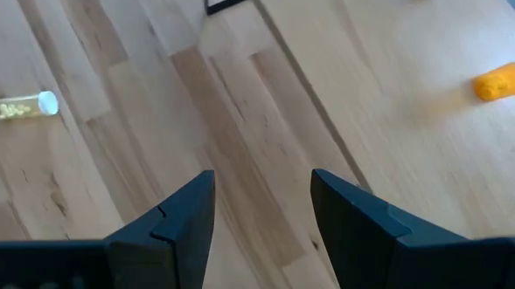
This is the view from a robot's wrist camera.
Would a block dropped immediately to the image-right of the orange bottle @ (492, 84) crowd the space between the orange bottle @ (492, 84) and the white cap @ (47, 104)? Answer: No
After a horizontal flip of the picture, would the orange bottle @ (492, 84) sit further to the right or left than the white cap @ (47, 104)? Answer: Left
